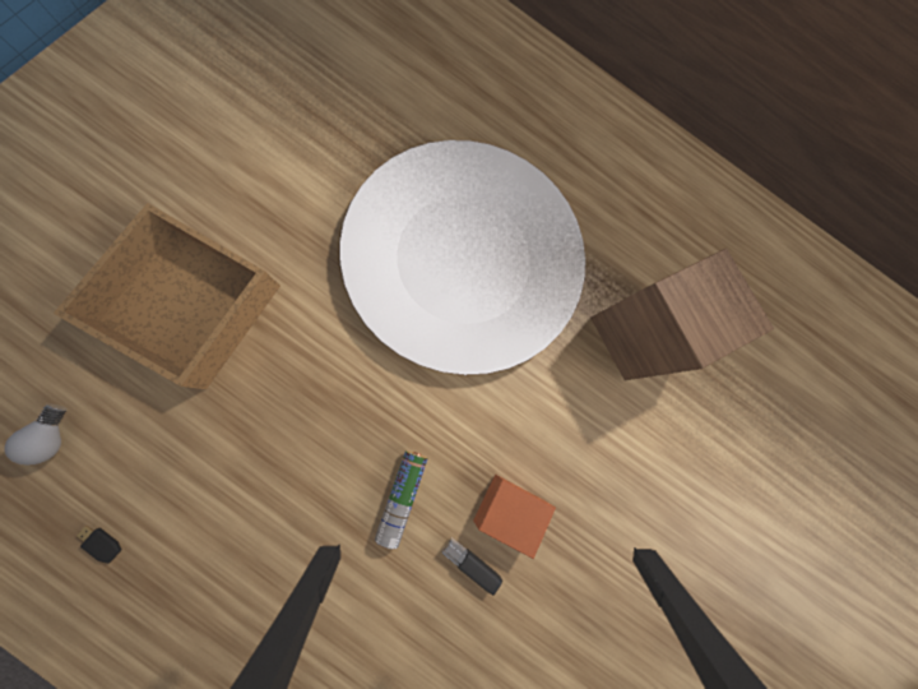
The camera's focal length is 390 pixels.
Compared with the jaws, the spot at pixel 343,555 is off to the left.
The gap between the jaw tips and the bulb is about 31 cm.
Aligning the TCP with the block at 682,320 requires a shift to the right.
